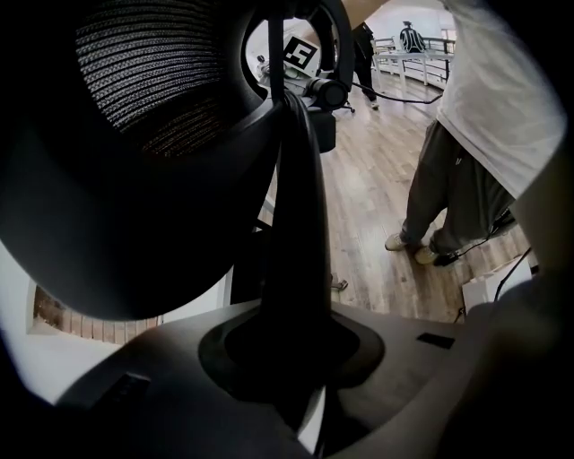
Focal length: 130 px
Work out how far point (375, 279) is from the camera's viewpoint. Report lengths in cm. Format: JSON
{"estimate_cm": 80.2}
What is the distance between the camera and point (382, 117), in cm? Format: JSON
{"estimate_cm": 136.0}
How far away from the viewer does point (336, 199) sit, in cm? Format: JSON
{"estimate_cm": 121.2}
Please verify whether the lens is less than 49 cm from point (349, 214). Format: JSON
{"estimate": false}
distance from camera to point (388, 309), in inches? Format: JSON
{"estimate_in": 26.7}
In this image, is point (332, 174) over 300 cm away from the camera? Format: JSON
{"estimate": false}
